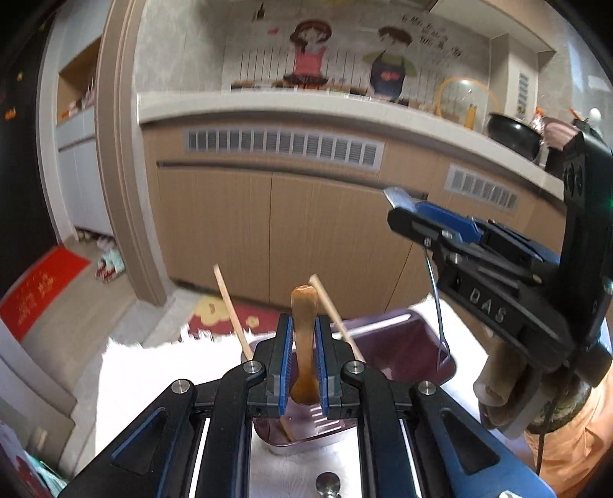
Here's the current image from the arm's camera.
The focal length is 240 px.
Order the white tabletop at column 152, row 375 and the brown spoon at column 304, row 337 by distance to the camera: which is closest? The brown spoon
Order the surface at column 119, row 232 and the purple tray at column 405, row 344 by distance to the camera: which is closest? The purple tray at column 405, row 344
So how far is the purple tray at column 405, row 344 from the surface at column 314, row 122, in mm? 543 millimeters
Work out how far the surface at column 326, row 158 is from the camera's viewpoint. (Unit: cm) 58.0 centimeters
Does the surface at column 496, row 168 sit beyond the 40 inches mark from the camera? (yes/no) No
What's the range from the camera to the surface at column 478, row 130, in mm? 704 millimeters
